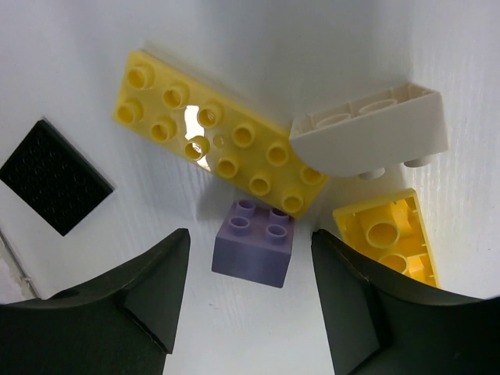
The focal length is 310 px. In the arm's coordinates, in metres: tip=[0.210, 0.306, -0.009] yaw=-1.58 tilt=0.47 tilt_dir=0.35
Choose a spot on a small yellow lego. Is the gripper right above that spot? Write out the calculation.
Small yellow lego: at (167, 107)
Where the gripper would land: (250, 236)
Gap right in the picture ≈ -0.033 m
Gap up in the picture ≈ 0.061 m
Picture right, in the arm's axes = (cos(yaw), sin(yaw)) = (cos(-1.58), sin(-1.58)) = (-0.009, -1.000)
Picture up, in the arm's axes = (-sin(yaw), cos(yaw)) = (1.000, -0.009)
Move = gap right × picture right + gap up × picture up = -0.033 × (-0.009, -1.000) + 0.061 × (1.000, -0.009) = (0.061, 0.032) m
New position = tip + move = (0.210, 0.306) + (0.061, 0.032) = (0.271, 0.338) m
Length of the move = √(0.061² + 0.032²) = 0.069 m
Lined up (within 0.02 m)? 0.069 ≥ 0.02, so no
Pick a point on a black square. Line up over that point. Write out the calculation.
Black square: at (45, 171)
Where the gripper would land: (250, 236)
Gap right in the picture ≈ -0.107 m
Gap up in the picture ≈ 0.026 m
Picture right, in the arm's axes = (cos(yaw), sin(yaw)) = (cos(-1.58), sin(-1.58)) = (-0.009, -1.000)
Picture up, in the arm's axes = (-sin(yaw), cos(yaw)) = (1.000, -0.009)
Move = gap right × picture right + gap up × picture up = -0.107 × (-0.009, -1.000) + 0.026 × (1.000, -0.009) = (0.027, 0.107) m
New position = tip + move = (0.210, 0.306) + (0.027, 0.107) = (0.237, 0.413) m
Length of the move = √(0.027² + 0.107²) = 0.110 m
Already lined up (within 0.02 m)? 0.110 ≥ 0.02, so no
